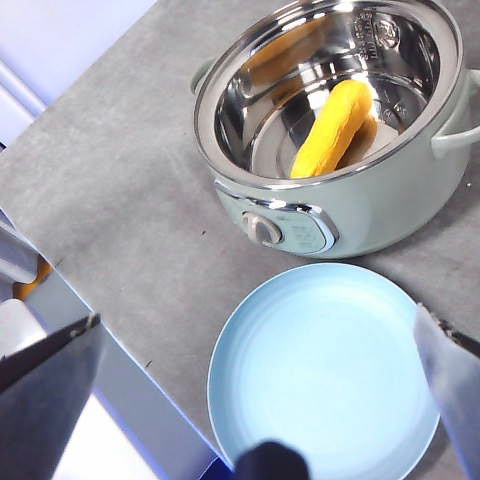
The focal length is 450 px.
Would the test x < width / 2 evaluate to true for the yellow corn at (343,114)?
no

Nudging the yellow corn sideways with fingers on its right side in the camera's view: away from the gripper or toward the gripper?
toward the gripper

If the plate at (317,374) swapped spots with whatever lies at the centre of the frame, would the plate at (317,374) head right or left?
left

